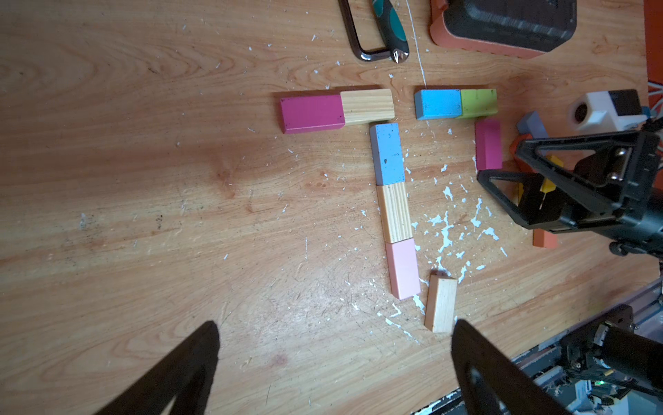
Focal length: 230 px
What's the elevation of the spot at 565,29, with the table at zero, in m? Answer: 0.055
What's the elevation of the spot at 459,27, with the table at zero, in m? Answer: 0.037
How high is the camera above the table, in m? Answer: 0.230
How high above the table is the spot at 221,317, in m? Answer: 0.000
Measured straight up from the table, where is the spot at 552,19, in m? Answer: 0.055
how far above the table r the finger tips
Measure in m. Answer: 0.141
